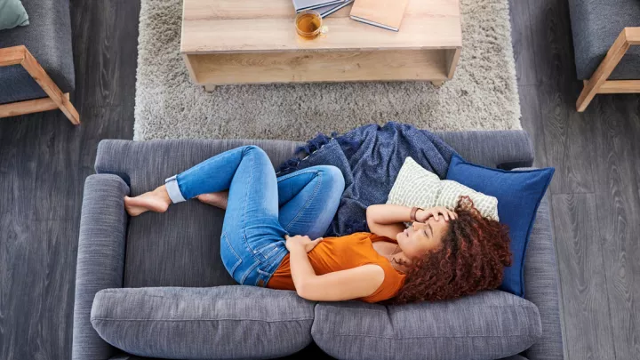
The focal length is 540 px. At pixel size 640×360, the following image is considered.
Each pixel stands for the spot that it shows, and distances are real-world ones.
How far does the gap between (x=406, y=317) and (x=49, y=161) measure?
1.89 metres

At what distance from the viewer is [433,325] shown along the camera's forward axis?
1.59 metres

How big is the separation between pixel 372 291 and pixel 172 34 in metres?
1.82

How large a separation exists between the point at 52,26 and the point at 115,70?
407 millimetres

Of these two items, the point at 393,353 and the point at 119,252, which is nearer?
the point at 393,353

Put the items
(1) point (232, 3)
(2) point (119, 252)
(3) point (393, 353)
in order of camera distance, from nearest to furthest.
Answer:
1. (3) point (393, 353)
2. (2) point (119, 252)
3. (1) point (232, 3)

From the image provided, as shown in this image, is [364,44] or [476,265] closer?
[476,265]

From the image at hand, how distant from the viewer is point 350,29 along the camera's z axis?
2258 mm

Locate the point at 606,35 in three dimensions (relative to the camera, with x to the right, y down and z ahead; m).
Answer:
(1.25, -0.63, 2.36)

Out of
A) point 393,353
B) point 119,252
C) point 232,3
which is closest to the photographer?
point 393,353

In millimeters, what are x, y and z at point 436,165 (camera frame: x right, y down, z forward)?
(432, -53, 2025)

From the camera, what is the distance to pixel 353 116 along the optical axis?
105 inches

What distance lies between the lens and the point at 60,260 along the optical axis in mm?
2438

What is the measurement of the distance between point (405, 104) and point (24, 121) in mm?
1859

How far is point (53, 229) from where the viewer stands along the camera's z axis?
8.16ft

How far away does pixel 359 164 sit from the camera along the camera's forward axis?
2.07 m

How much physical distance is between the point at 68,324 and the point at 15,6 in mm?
1358

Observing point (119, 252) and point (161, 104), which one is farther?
point (161, 104)

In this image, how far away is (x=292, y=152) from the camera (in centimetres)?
213

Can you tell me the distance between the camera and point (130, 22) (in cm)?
283

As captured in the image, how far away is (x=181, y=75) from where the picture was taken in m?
2.72

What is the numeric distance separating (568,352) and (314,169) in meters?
1.37

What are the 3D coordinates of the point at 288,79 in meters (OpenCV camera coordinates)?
(-0.15, -0.48, 2.60)
